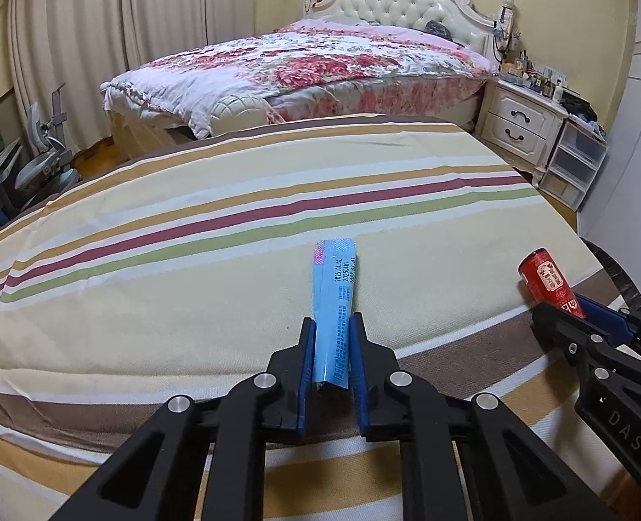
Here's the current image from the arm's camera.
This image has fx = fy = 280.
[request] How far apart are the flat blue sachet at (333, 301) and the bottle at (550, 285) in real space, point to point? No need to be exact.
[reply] approx. 12 cm
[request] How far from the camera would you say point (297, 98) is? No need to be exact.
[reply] approx. 47 cm
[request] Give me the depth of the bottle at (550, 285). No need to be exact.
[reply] approx. 12 cm
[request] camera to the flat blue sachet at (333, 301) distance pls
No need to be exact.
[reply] approx. 13 cm
